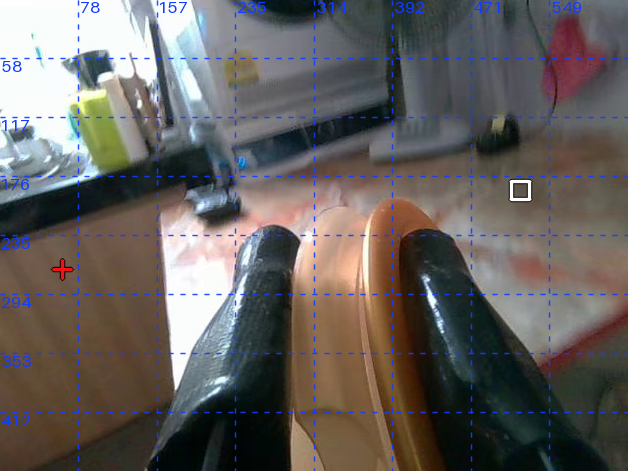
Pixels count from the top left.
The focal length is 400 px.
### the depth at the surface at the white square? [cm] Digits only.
57.6

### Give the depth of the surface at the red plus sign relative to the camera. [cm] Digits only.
101.5

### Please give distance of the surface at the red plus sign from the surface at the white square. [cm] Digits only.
105.5

